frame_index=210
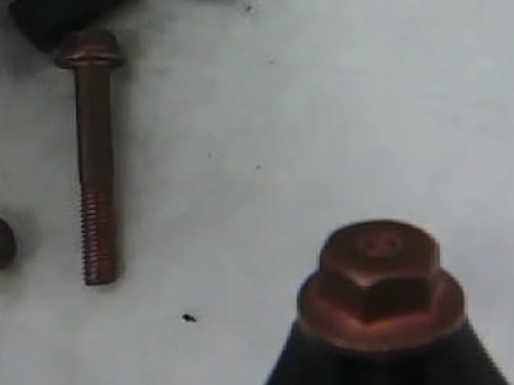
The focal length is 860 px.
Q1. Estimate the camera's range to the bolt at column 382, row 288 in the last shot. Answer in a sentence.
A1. The depth is 10 cm.

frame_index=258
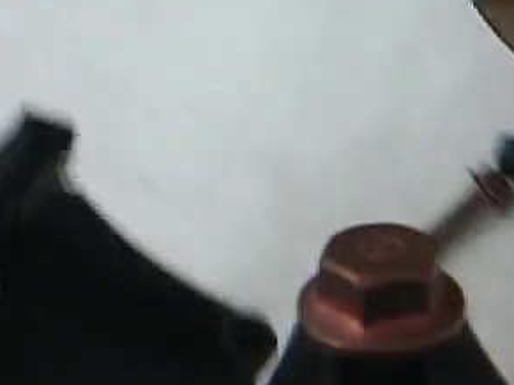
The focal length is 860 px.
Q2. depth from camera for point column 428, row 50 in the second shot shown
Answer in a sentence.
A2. The camera is 35 cm from point column 428, row 50 in the second shot shown.

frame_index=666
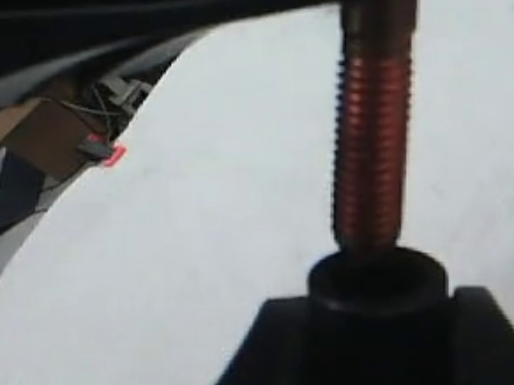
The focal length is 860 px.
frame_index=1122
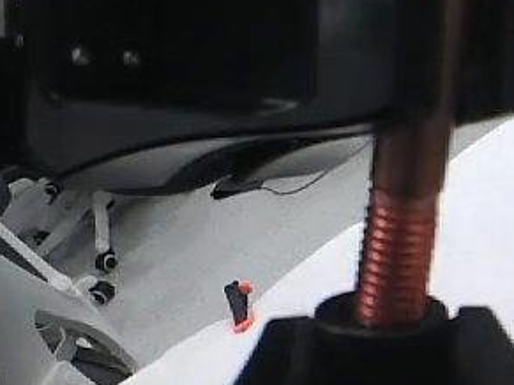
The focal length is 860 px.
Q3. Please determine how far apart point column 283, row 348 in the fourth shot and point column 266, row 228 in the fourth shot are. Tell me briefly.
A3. approx 190 cm

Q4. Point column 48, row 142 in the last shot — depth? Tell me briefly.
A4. Roughly 14 cm.

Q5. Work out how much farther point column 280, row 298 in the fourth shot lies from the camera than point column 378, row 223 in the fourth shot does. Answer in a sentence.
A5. Point column 280, row 298 in the fourth shot is 56 cm farther back.

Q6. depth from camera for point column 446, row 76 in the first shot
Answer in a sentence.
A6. It's roughly 25 cm from the lens.

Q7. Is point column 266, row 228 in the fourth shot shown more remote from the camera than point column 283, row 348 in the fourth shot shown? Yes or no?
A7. yes

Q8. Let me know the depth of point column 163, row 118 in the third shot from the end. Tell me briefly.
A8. 43 cm, roughly.

